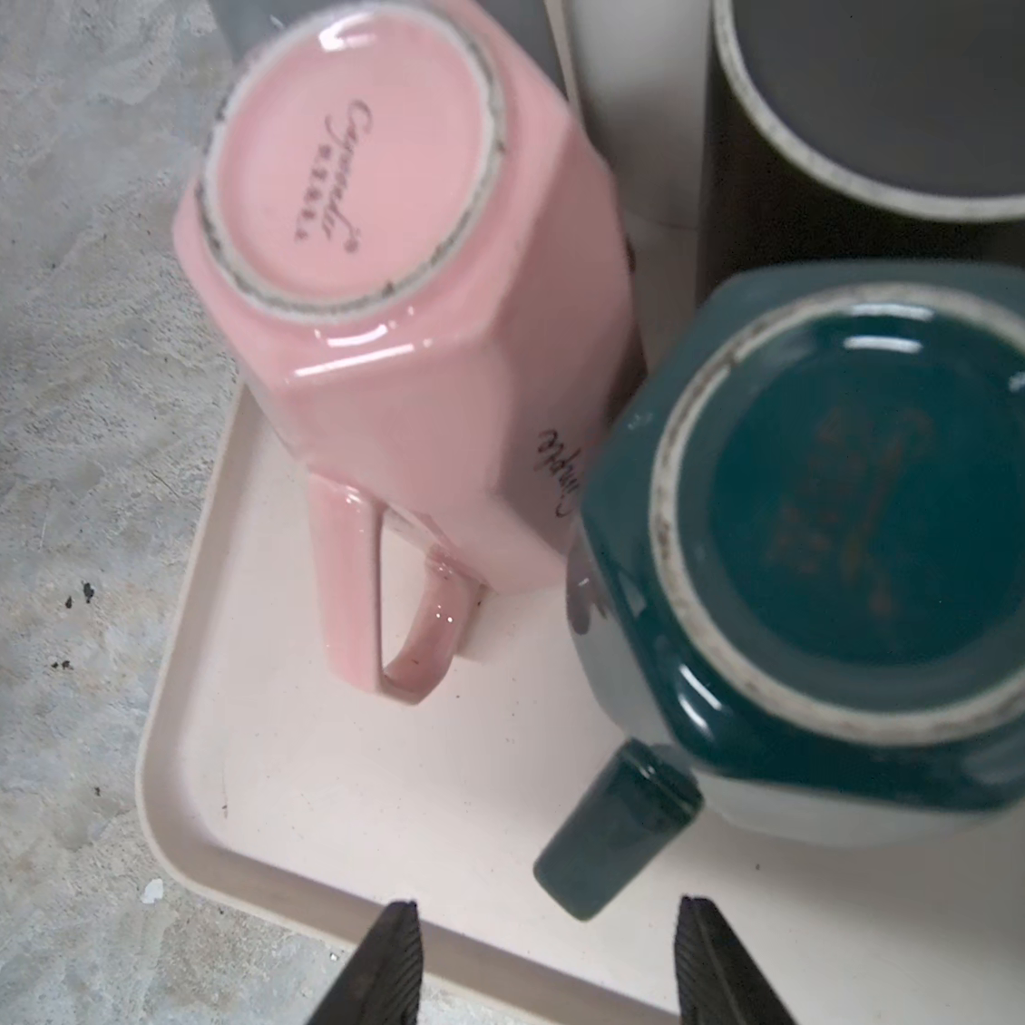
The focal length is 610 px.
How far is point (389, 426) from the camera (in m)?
0.093
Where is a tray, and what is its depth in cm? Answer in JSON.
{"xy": [366, 828], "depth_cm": 18.8}
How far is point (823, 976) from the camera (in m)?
0.157
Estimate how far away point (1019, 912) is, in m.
0.151
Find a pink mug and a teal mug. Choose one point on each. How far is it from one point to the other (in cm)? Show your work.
Pink mug: at (394, 282), depth ≈ 8.3 cm
Teal mug: at (883, 547), depth ≈ 6.5 cm
Offset across the image ≈ 6.7 cm
Depth offset = 8.3 - 6.5 = 1.8 cm
Total distance = √(offset across the image² + depth offset²) = √(6.7² + 1.8²) = 6.9 cm
